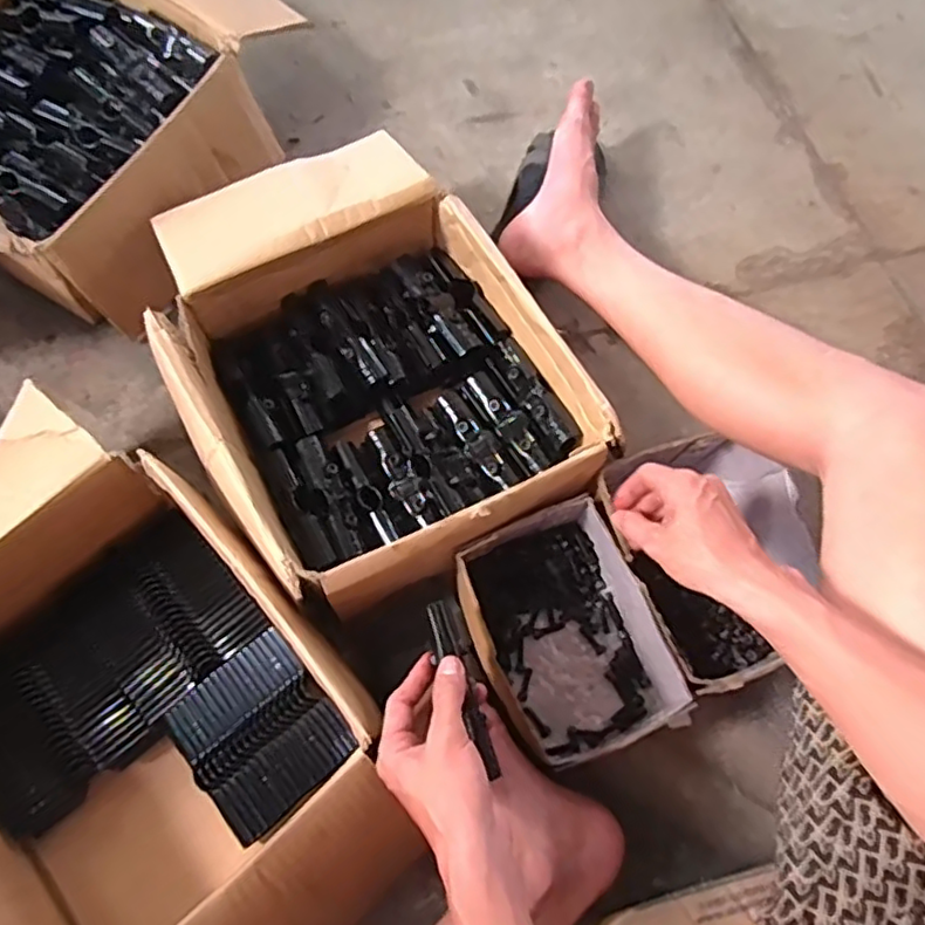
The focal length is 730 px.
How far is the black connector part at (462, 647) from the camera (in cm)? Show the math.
Edges: (434, 601), (498, 778)
Real span ≈ 13.9 cm
Span in the image = sqrt((498 - 434)^2 + (778 - 601)^2) = 188 px
Depth = focal length * real span / span in the image = 730 * 13.9 / 188 = 54.0 cm
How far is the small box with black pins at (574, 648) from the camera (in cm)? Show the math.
Edges: (515, 521), (624, 747)
Real span ≈ 22.5 cm
Span in the image = sqrt((624 - 515)^2 + (747 - 521)^2) = 251 px
Depth = focal length * real span / span in the image = 730 * 22.5 / 251 = 65.4 cm
